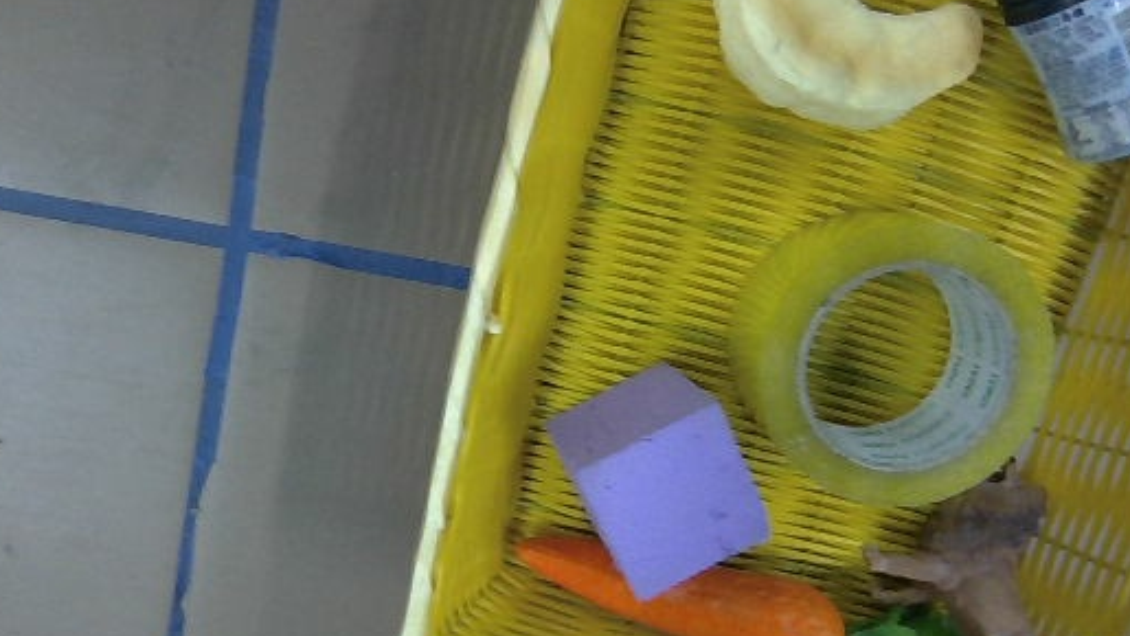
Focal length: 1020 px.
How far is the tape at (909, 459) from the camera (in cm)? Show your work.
True size: about 11.1 cm
Edge pixels: (891, 213), (891, 503)
Size in pixels = 503 - 213 = 290 px
Distance from the camera = focal length * true size / size in pixels = 1020 * 11.1 / 290 = 39.0 cm
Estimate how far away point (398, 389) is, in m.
0.446
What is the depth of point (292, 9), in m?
0.413
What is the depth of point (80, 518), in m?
0.461
